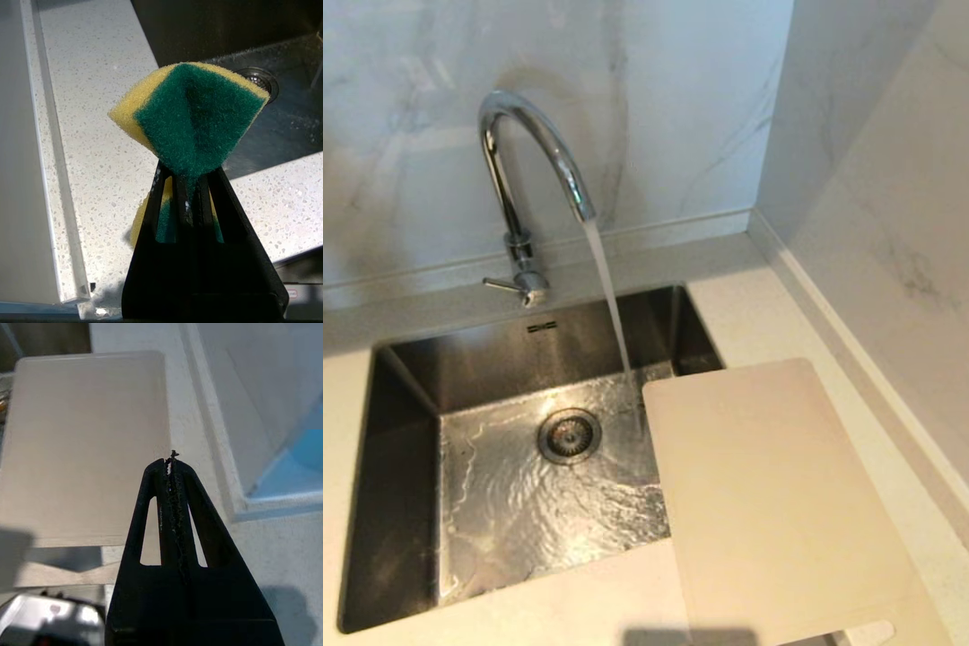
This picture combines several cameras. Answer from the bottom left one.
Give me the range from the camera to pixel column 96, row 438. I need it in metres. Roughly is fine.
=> 0.49 m
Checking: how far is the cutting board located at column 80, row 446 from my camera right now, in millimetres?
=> 487 mm
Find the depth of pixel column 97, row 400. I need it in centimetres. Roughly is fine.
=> 52 cm
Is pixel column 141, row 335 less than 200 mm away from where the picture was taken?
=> no
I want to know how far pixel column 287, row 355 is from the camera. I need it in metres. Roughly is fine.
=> 0.25 m
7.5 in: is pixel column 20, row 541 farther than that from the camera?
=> yes
